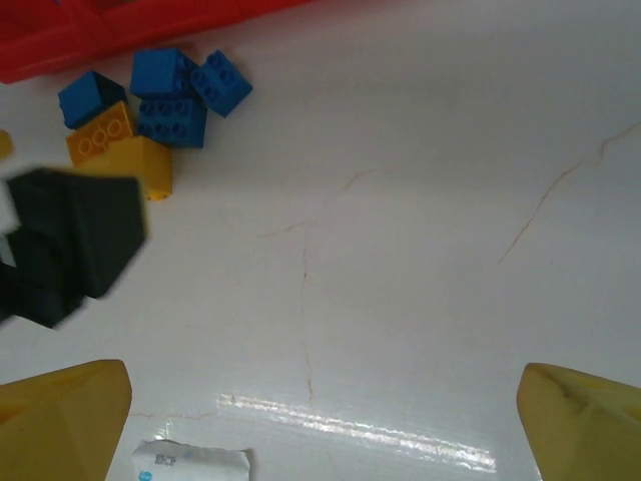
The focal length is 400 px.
Between saying the chunky blue plastic brick at pixel (218, 82) is on the photo's right and saying it is on the photo's left, which is the mistake, the second or the first?
A. the first
B. the second
A. the first
Suppose each object is pasted where the other one was. Is the chunky blue plastic brick at pixel (218, 82) now to the right or left of the yellow brick at pixel (90, 140)?
A. right
B. left
B. left
Dragging the yellow brick at pixel (90, 140) to the right in the image: away from the centre or toward the centre?
A. away from the centre
B. toward the centre
B. toward the centre
In a top-bottom mirrored copy of this photo, which side shows the red tray at pixel (47, 35), left or right?
A. left
B. right
A. left
